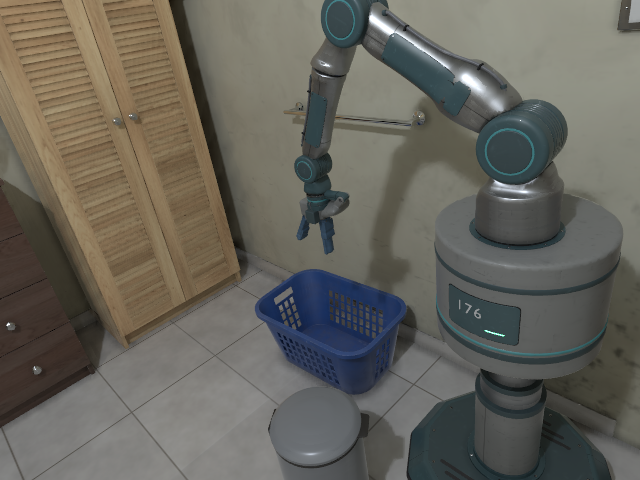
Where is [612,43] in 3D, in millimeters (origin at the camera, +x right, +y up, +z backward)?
(650, 437, -1005)

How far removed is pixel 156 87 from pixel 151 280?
0.887 m

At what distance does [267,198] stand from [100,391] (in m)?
1.156

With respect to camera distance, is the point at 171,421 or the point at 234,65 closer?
the point at 171,421

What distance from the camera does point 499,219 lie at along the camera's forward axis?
818mm

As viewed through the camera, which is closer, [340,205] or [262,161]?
[340,205]

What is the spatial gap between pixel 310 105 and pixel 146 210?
1.285 metres

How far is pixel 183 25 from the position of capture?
217.2 cm

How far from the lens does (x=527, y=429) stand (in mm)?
1076

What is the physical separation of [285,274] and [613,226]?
5.964 ft

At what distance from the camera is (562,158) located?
118.6 cm

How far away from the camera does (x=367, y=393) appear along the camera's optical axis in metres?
1.738

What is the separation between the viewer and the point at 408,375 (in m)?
1.788

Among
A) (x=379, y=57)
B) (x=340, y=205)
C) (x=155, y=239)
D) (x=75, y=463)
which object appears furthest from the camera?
(x=155, y=239)

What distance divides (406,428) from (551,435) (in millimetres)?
482

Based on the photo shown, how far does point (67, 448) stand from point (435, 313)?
1.498 metres

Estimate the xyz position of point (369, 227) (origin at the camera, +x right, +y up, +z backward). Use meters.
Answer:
(0.202, 0.051, -1.842)

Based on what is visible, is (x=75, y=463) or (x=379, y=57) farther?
(x=75, y=463)

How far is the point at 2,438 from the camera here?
180.0 centimetres

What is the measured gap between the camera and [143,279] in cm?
215.0

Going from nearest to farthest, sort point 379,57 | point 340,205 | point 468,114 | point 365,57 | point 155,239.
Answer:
point 468,114 → point 379,57 → point 340,205 → point 365,57 → point 155,239

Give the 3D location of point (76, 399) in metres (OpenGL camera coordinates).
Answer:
(-1.042, -0.682, -1.934)

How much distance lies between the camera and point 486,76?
0.770 m
